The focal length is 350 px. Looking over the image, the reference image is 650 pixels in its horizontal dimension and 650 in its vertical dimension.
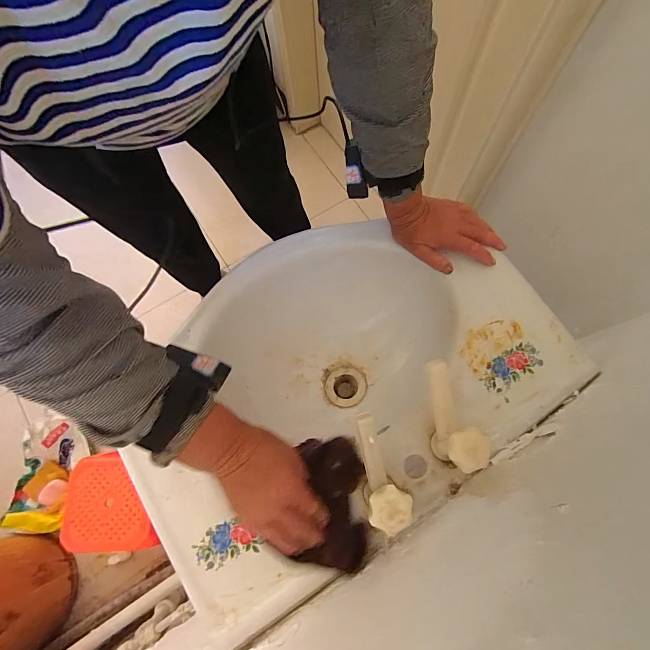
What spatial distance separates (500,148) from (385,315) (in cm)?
37.8

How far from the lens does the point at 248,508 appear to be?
0.37 meters

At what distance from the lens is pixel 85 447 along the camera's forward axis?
1.11 m

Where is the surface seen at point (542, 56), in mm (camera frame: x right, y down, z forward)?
(298, -364, 474)

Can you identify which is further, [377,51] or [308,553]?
[308,553]

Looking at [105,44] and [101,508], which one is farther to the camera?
[101,508]

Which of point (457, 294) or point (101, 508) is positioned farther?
point (101, 508)

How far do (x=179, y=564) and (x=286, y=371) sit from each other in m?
0.28

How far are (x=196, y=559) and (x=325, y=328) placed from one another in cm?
35.7

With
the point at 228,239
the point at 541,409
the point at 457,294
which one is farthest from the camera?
the point at 228,239

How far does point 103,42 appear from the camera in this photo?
0.756 feet

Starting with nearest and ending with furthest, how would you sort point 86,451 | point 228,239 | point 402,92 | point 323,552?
point 402,92 < point 323,552 < point 86,451 < point 228,239

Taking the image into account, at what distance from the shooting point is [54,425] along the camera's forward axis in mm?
1111

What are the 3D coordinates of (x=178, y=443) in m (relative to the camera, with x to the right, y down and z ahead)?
(-0.133, 0.110, 0.328)

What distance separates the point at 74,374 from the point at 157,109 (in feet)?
0.71

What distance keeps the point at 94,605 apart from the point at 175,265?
98.9 centimetres

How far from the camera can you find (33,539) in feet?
3.24

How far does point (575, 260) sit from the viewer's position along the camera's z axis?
2.396 feet

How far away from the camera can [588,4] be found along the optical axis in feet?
1.32

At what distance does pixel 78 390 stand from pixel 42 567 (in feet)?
3.45

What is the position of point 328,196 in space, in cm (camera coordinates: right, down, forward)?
(2.0, -51.1, 142.9)

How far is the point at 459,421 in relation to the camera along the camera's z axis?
42.4cm

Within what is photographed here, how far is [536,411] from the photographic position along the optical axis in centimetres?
43.6
